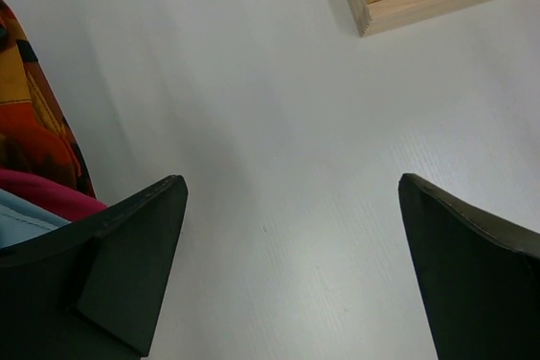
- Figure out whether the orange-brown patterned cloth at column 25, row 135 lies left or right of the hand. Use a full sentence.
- To line up with the orange-brown patterned cloth, the gripper must shift left.
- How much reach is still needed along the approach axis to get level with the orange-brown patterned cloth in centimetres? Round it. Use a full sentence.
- Counting only the direction the gripper points, the orange-brown patterned cloth is ahead of the jaw tips by 8 cm.
